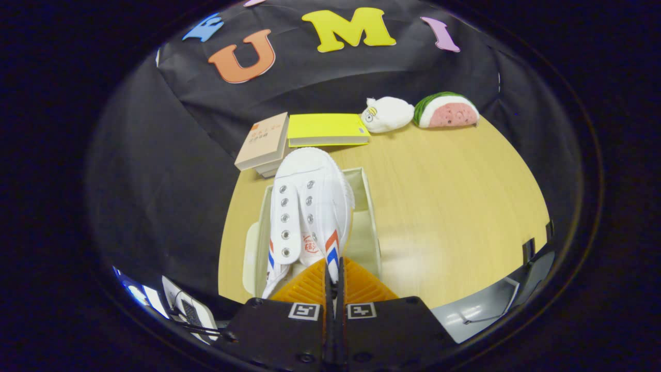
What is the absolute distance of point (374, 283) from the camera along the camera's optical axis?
3.54 inches

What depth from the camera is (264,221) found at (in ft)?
0.917

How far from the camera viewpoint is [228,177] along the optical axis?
904mm

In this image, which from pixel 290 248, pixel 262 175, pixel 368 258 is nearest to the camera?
pixel 290 248

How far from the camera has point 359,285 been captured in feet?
0.294

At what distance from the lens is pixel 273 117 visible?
1.951 feet

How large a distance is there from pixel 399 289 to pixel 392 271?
51mm

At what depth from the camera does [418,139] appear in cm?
51.4

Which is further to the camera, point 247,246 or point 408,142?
point 408,142

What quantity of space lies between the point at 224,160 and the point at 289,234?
1.027 meters

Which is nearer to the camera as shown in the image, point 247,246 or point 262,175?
point 247,246

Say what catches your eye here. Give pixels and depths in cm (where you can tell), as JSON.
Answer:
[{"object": "white shoe", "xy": [307, 206], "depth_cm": 14.4}, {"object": "plush toys", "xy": [388, 114], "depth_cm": 48.3}, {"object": "wooden table", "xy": [454, 206], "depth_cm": 33.6}, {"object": "books", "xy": [263, 142], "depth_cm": 48.8}, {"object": "storage box", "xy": [369, 227]}]

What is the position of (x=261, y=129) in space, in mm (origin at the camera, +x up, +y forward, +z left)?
(263, 551, 281)

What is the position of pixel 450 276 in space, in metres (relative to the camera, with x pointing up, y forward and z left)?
(-0.208, 0.235, -0.241)

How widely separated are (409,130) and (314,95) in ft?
1.518

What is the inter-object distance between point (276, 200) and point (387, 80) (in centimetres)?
78.8

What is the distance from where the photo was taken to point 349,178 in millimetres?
303

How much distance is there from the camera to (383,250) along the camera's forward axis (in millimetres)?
329
